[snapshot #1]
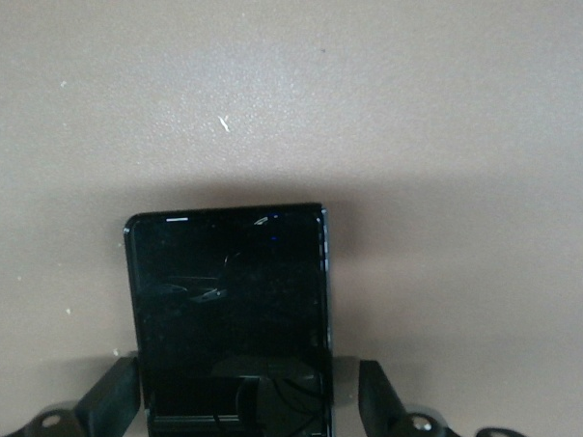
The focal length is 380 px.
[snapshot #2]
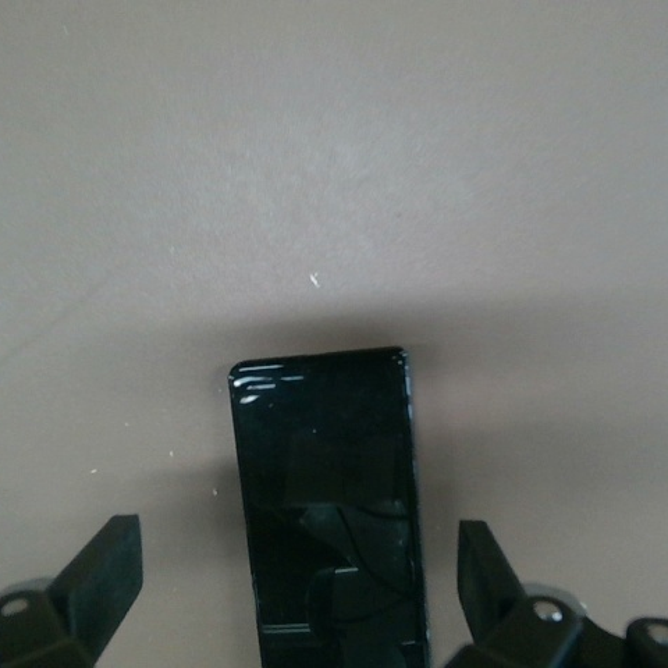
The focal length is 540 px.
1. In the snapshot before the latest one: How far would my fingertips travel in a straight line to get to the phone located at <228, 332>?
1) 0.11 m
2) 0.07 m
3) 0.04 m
3)
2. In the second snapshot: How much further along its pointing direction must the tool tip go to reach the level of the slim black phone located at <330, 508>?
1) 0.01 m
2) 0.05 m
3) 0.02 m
2)
